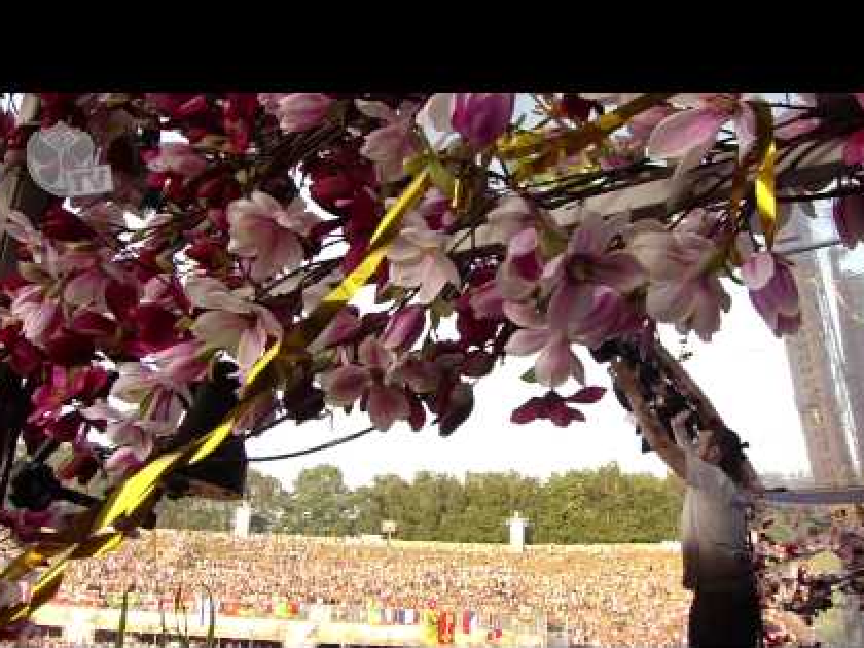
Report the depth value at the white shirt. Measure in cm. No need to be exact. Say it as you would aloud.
Four hundred ninety-four centimetres
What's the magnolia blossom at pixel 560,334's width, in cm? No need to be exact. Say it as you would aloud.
Twenty-one centimetres
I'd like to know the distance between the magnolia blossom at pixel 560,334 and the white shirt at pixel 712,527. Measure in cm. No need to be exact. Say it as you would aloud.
Three hundred eleven centimetres
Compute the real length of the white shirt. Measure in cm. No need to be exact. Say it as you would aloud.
Sixty-eight centimetres
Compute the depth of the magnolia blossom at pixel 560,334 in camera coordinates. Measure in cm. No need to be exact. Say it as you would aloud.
Two hundred four centimetres
